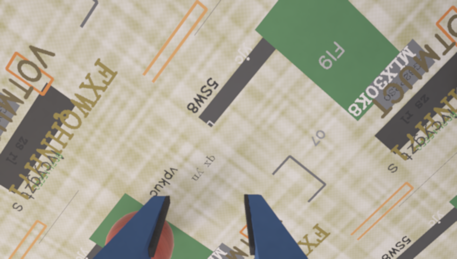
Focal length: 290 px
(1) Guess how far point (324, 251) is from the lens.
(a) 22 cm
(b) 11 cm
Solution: (a) 22 cm
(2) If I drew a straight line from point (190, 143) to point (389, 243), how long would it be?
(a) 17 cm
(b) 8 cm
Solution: (a) 17 cm
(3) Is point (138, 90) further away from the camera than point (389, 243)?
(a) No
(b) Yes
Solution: (a) No
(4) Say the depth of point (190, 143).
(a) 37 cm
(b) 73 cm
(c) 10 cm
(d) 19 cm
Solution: (d) 19 cm
